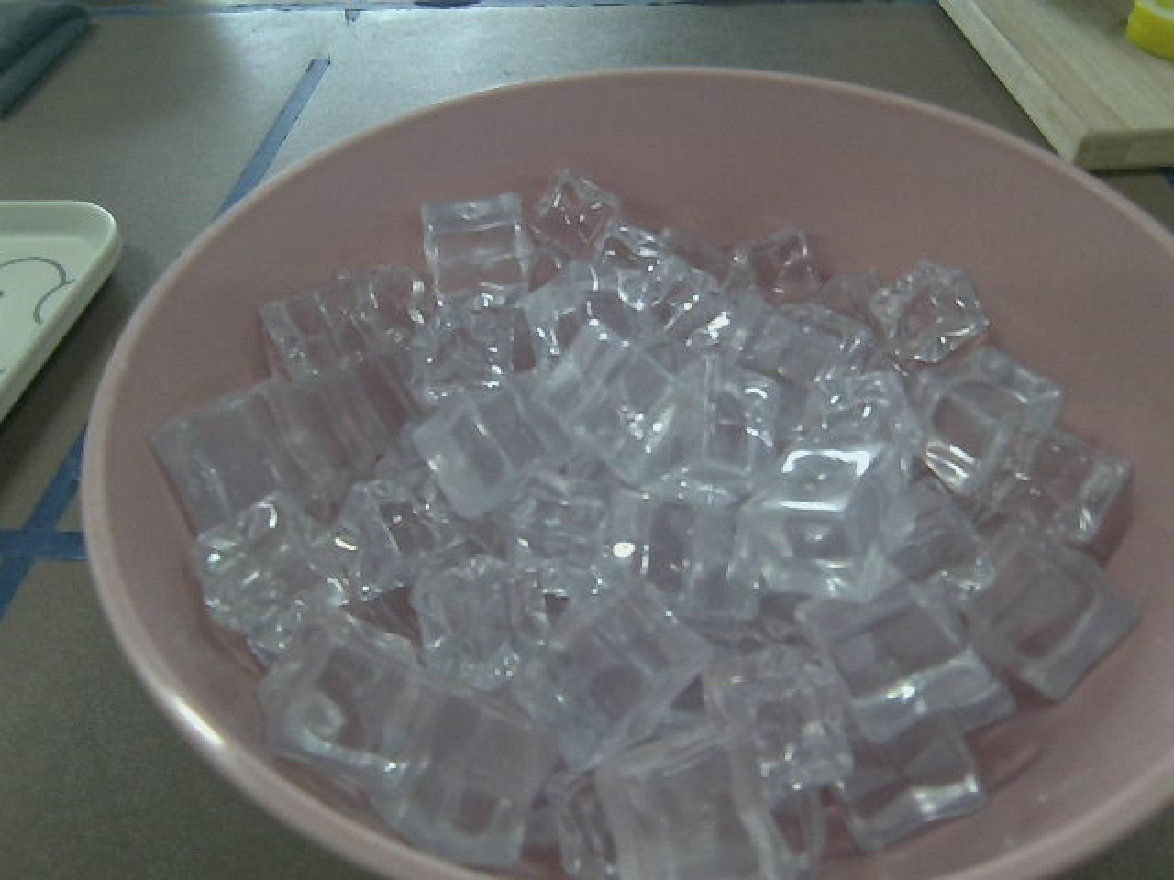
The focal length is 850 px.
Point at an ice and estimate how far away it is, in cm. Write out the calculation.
Location: (617, 659)
Edge pixels: (548, 727), (668, 611)
Apparent size = √((668 − 548)² + (727 − 611)²) = 167 px
Real size ≈ 2.9 cm
Distance = focal length × real size ÷ apparent size = 850 × 2.9 ÷ 167 = 14.8 cm
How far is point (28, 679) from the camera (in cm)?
21.5
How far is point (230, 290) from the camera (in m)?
0.182
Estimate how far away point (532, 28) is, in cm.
48.0
